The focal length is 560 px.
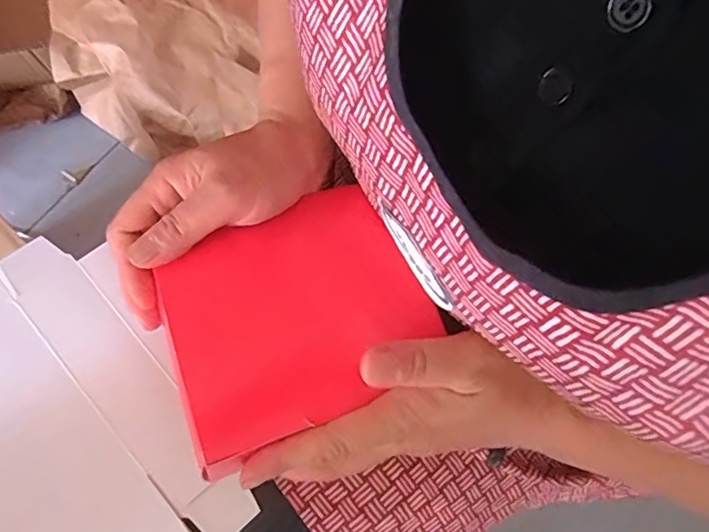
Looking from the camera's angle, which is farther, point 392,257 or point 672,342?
point 392,257

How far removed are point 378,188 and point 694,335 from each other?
12.2cm

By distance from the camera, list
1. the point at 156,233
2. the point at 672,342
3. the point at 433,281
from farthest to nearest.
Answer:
the point at 156,233 → the point at 433,281 → the point at 672,342

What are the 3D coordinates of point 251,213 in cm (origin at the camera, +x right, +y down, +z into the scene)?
(-5.2, -2.7, 28.2)

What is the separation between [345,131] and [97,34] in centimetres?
61.9

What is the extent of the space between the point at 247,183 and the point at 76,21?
59.2 cm

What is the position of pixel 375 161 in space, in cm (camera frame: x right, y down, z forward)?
(0.8, -4.0, 21.3)

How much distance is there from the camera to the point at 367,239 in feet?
1.076

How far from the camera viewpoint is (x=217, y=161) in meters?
0.279

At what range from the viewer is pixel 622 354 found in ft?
0.544

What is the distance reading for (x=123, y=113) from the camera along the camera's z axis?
31.95 inches

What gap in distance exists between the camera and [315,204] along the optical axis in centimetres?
32.6

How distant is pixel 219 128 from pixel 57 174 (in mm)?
317

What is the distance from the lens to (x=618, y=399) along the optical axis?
0.591 ft

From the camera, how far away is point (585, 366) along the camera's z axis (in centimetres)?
17.6

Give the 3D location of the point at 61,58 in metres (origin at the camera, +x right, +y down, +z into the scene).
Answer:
(-0.388, -0.274, 0.737)

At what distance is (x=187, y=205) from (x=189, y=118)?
45.6 centimetres

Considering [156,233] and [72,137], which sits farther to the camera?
[72,137]

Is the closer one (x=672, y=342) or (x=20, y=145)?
(x=672, y=342)

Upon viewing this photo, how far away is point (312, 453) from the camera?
9.72 inches

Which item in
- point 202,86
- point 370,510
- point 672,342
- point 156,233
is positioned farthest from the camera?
point 202,86

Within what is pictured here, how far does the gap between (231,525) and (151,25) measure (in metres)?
0.604

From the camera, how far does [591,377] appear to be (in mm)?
179
